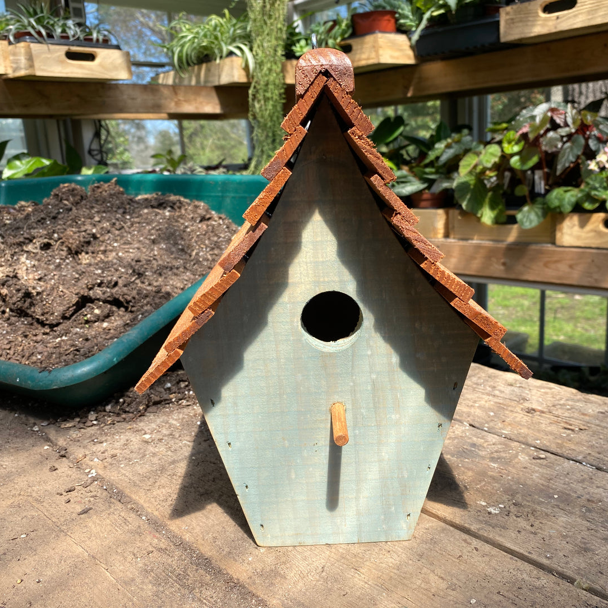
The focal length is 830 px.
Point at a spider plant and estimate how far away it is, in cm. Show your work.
Pixel: (208, 40)
Edge pixels: (157, 45), (249, 37)
Size in pixels = sqrt((249 - 157)^2 + (45 - 37)^2) = 92 px
Physical size: about 27.7 cm
Distance = focal length * physical size / size in pixels = 830 * 27.7 / 92 = 249.9 cm
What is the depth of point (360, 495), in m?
1.160
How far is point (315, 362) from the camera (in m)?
1.128
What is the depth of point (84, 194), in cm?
195.2
